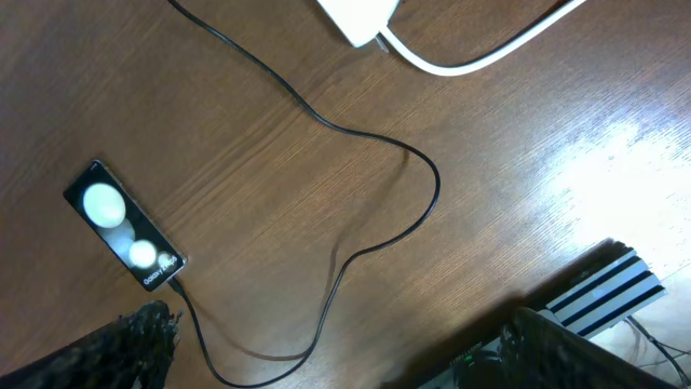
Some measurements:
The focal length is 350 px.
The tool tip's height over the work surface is 298 millimeters.
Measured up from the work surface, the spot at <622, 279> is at 21 millimeters.
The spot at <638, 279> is 21 millimeters above the work surface.
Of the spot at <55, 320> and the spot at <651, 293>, the spot at <651, 293> is higher.
